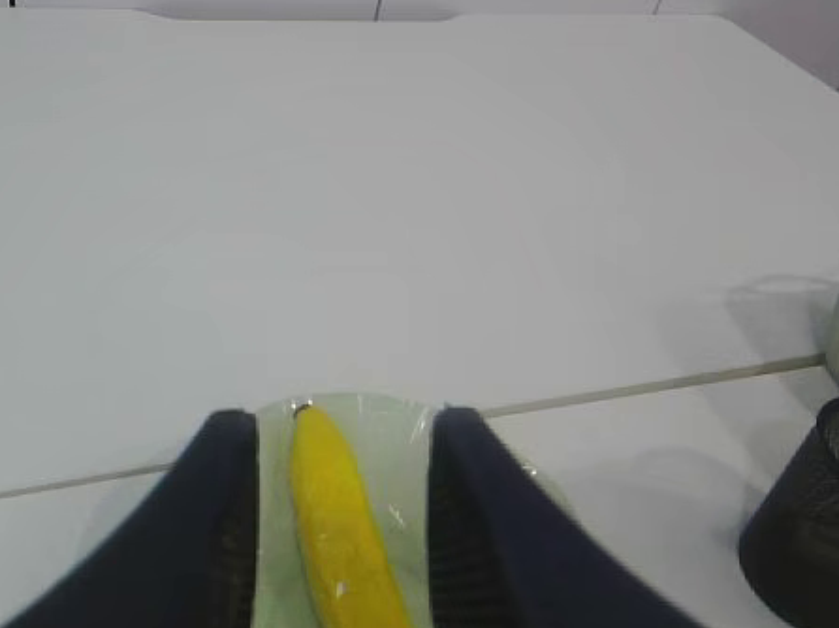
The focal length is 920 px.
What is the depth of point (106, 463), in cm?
51.3
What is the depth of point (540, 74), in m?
1.020
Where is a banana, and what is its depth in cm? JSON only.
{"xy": [356, 583], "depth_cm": 43.2}
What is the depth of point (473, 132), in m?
0.890
